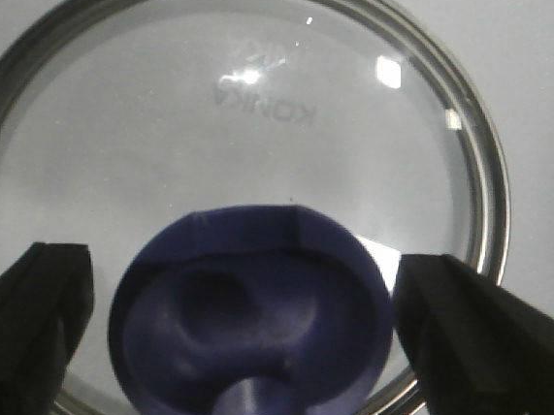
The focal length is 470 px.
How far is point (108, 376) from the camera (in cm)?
16.7
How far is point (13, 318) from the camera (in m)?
0.078
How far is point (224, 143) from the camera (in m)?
0.153
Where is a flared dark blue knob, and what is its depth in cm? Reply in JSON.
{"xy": [254, 322], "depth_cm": 10.7}
